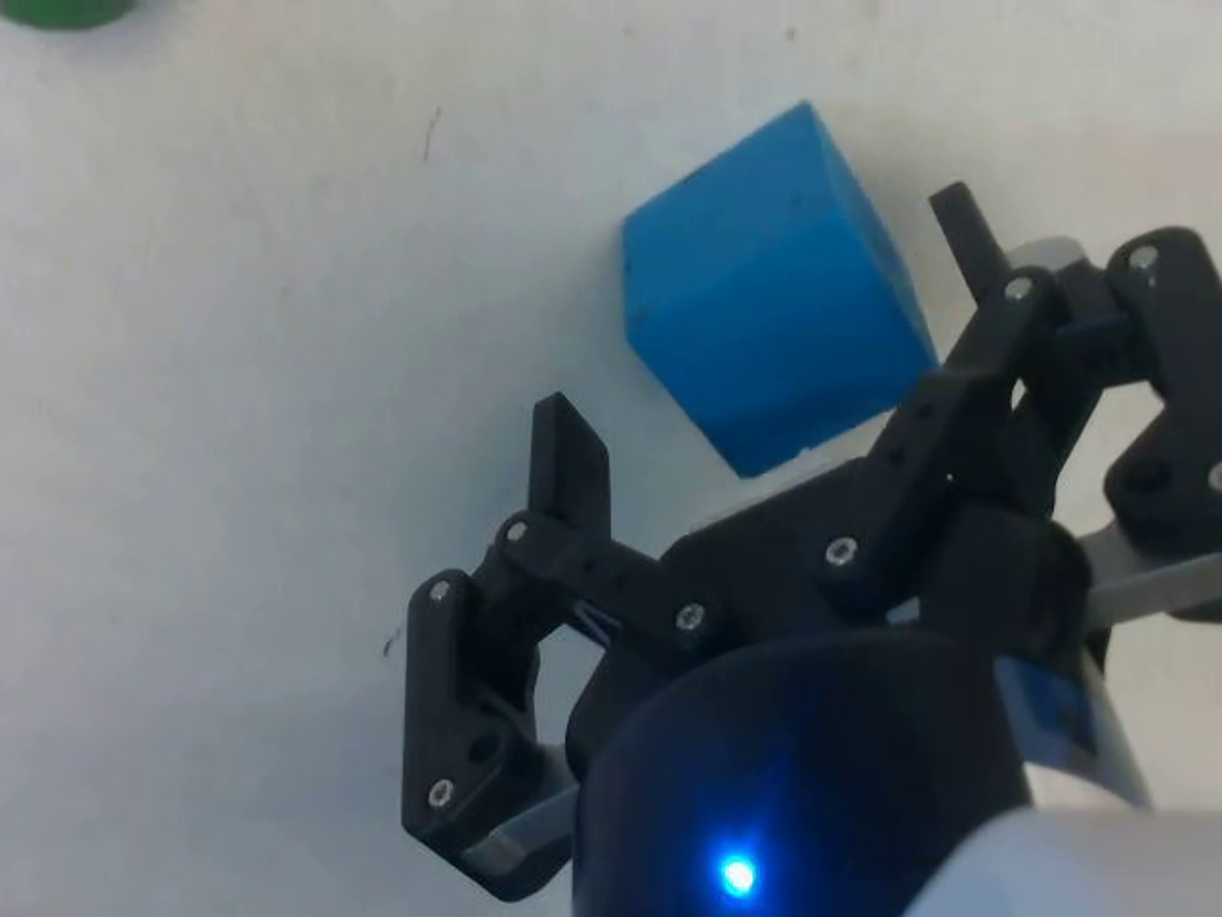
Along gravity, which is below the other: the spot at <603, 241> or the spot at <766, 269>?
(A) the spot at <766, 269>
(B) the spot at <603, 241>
(B) the spot at <603, 241>

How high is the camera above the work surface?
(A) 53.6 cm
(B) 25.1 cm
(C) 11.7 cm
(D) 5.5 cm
(B) 25.1 cm

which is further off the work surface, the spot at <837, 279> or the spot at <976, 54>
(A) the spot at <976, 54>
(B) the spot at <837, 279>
(B) the spot at <837, 279>

